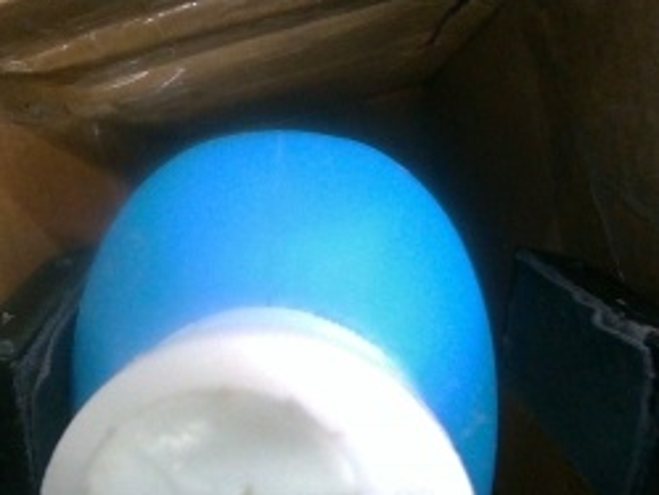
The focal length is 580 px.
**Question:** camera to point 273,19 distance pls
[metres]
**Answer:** 0.105

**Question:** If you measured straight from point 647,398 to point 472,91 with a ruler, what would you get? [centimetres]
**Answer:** 10.4

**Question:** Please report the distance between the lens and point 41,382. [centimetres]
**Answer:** 6.3

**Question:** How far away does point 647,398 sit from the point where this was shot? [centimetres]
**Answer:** 6.8

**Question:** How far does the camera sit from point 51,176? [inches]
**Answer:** 4.1

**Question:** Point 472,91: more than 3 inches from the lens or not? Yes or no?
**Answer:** Yes

